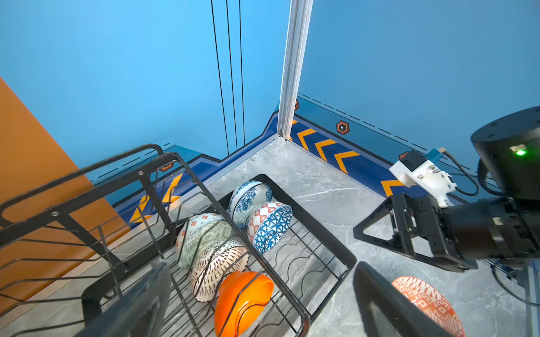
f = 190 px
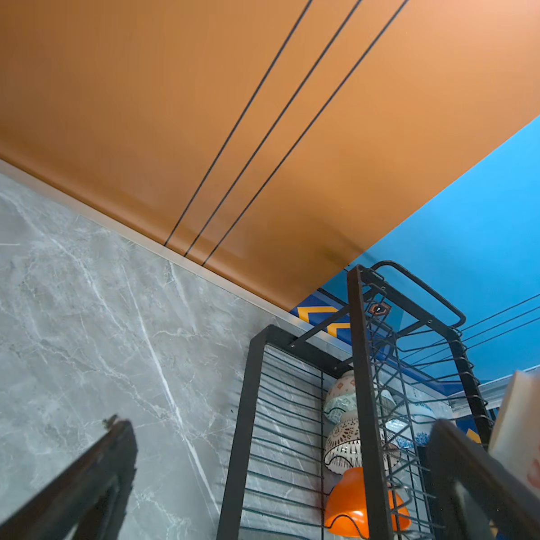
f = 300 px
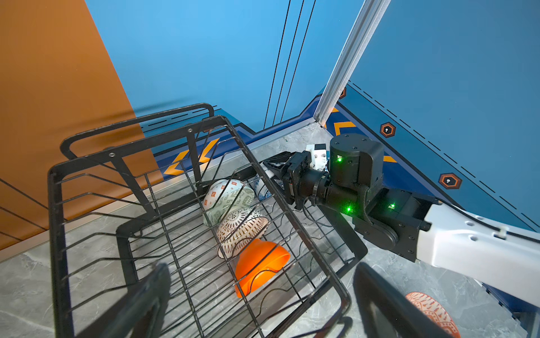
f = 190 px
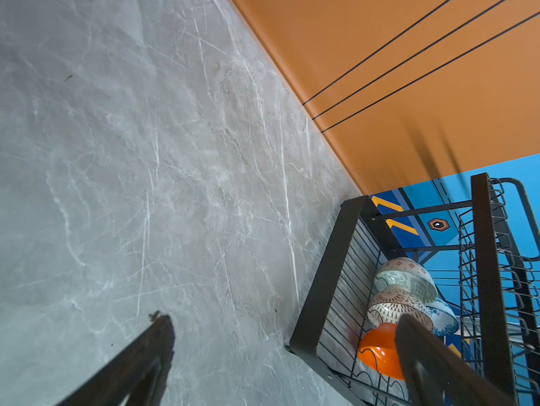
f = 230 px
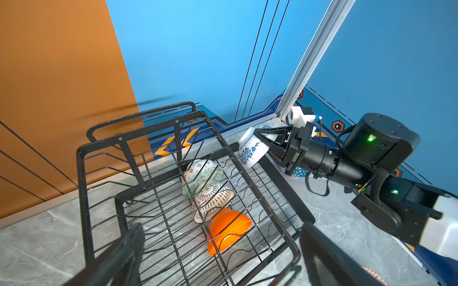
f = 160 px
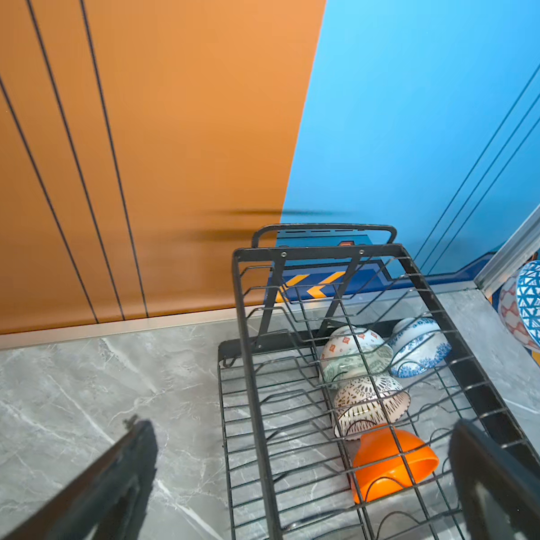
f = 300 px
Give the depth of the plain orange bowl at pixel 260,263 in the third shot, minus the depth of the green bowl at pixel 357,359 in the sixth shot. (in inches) -3.3 inches
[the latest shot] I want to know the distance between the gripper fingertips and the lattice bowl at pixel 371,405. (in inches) Around 13.0 inches
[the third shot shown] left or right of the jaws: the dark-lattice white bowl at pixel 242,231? Left
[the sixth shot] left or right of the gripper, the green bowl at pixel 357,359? Right
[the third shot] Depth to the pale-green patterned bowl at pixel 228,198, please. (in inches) Around 14.3 inches
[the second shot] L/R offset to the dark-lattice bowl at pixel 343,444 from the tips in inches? Right 3.5 inches
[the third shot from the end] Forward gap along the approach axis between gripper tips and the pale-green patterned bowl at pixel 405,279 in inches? Around 10.6 inches
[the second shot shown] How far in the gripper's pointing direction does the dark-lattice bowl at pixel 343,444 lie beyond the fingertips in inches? Around 8.6 inches
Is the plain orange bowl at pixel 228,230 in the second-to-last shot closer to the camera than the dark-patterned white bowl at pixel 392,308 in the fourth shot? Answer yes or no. Yes
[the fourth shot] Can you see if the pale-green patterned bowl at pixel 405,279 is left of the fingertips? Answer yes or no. No
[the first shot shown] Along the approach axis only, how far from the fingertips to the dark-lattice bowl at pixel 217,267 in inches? Around 6.2 inches
